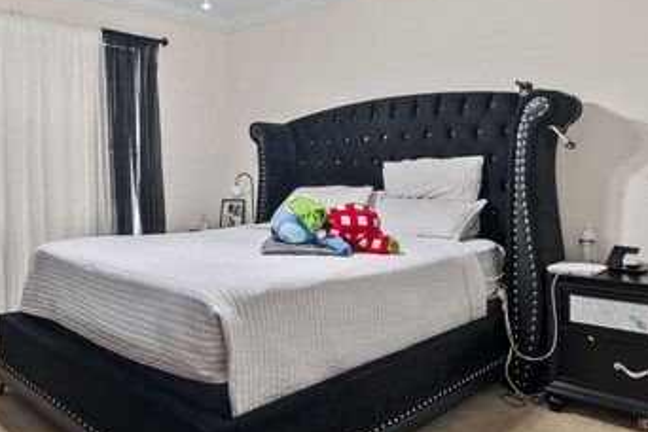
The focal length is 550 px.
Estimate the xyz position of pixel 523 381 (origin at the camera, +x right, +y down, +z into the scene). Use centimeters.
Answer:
(95, 80, 302)

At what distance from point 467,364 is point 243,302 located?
1.36 meters

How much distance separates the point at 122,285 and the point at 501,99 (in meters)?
2.40

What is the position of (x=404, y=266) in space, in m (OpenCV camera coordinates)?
(0.31, 0.20, 2.40)

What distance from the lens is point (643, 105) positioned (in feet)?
9.91

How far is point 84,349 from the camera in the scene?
83.6 inches

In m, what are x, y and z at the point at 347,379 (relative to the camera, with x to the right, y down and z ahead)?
(0.06, 0.56, 2.01)

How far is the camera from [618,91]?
308cm

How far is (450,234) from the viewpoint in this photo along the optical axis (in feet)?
10.2

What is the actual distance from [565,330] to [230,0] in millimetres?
3257

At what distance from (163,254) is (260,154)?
196 cm

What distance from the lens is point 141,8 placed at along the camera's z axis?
4.08 m

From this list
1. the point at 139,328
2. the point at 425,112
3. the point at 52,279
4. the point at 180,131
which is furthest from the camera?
the point at 180,131

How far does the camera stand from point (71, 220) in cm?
367

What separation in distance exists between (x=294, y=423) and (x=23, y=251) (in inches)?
99.8

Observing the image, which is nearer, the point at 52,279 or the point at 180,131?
the point at 52,279

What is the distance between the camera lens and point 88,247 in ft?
8.15

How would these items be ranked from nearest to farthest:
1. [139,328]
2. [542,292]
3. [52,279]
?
[139,328], [52,279], [542,292]

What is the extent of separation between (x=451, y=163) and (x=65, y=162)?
2569 mm

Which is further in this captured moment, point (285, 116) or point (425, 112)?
point (285, 116)

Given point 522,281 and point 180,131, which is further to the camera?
point 180,131

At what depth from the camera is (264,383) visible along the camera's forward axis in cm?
176

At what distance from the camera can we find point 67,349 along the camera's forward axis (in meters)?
2.11
